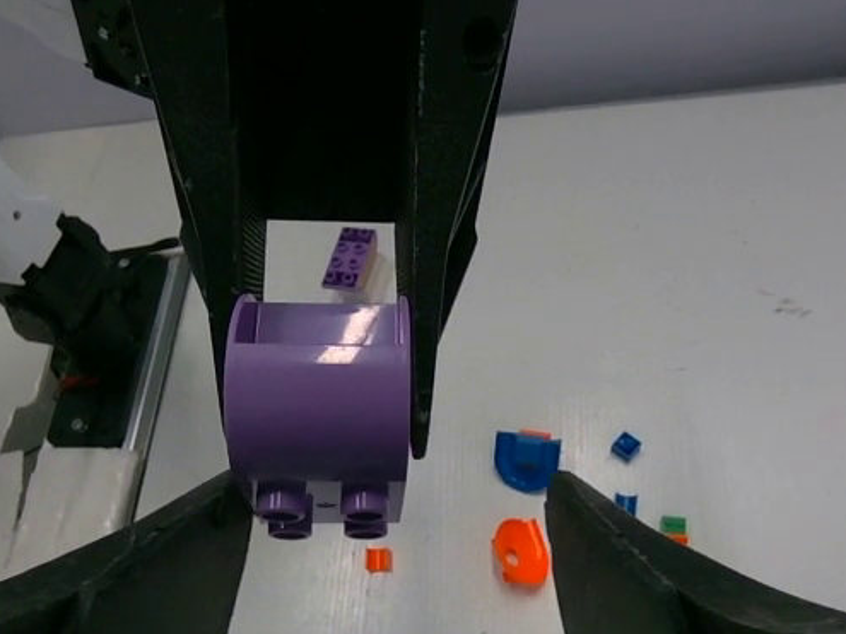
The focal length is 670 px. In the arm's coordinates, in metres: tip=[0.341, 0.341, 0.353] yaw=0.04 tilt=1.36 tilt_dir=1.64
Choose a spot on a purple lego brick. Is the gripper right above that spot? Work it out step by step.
Purple lego brick: pixel (317, 375)
Where the gripper would land: (396, 484)
Offset right in the image ~ -0.007 m
Offset up in the image ~ 0.005 m
Image right, in the arm's axes = (cos(yaw), sin(yaw)) = (cos(0.04), sin(0.04)) = (0.999, 0.040)
Image up, in the arm's axes = (-sin(yaw), cos(yaw)) = (-0.040, 0.999)
Move = offset right * image right + offset up * image up = -0.007 * (0.999, 0.040) + 0.005 * (-0.040, 0.999) = (-0.007, 0.005) m
New position = tip + move = (0.341, 0.341) + (-0.007, 0.005) = (0.334, 0.346) m
Length of the move = sqrt((-0.007)**2 + 0.005**2) = 0.009 m
Lined up (within 0.02 m)? 0.009 < 0.02, so yes
